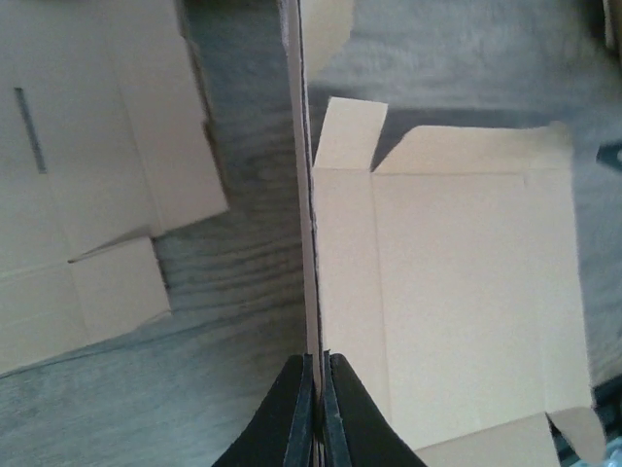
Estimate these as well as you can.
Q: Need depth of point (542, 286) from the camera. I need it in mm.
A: 406 mm.
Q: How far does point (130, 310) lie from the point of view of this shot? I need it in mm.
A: 256 mm.
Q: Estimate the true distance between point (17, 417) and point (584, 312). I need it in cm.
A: 52.5 cm.
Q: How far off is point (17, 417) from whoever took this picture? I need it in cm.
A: 24.6 cm.
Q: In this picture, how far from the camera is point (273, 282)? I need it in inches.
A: 12.1 in.
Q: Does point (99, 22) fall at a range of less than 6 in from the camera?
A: No.
